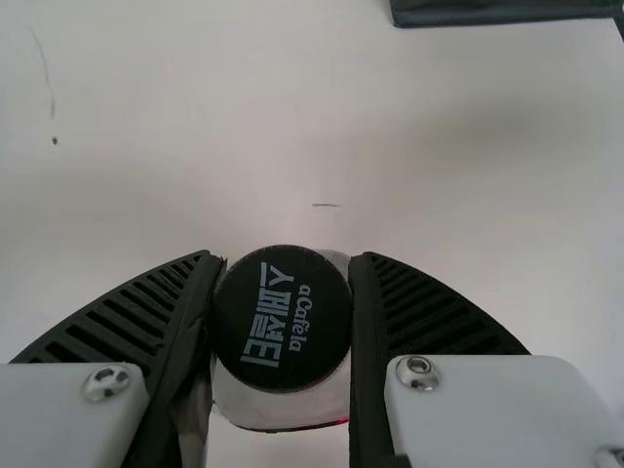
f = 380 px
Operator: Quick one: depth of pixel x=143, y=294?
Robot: 9.6 cm.
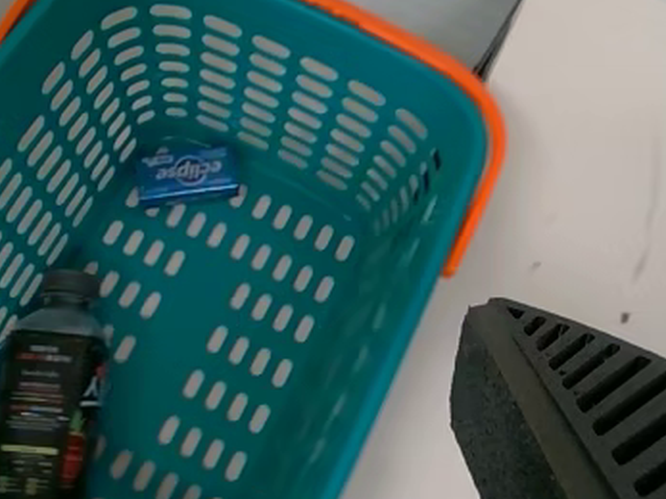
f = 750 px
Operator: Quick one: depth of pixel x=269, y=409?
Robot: 53.8 cm.
